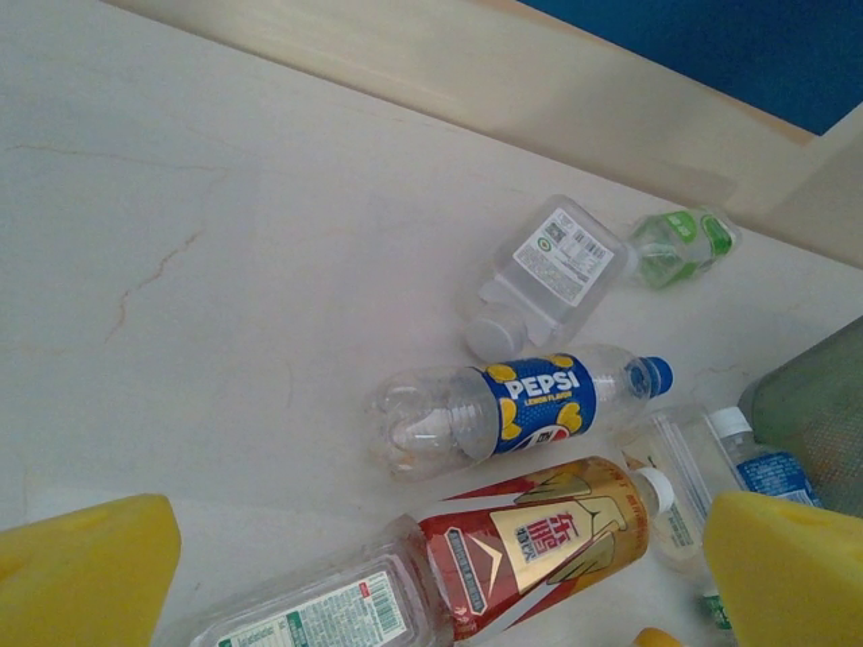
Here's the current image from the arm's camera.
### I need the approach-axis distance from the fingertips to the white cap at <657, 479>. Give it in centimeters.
19.2cm in the pointing direction.

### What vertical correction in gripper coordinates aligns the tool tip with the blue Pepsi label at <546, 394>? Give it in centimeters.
Move the gripper 10.6cm down.

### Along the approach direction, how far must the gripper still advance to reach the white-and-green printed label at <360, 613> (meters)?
That'd be 0.077m.

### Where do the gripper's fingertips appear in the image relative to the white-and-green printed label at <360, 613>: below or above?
The gripper's fingertips appear above the white-and-green printed label at <360, 613> in the image.

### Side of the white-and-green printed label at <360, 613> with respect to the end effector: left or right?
Left.

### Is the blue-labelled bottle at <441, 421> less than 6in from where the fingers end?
no

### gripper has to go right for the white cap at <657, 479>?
yes

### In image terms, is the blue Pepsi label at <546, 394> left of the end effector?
no

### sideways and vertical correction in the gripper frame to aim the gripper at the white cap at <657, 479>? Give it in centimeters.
You'd move 14.0cm right and 16.3cm down.

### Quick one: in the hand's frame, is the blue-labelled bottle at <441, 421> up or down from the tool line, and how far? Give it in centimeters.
You'd move 10.0cm down.

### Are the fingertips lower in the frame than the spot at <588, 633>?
No.

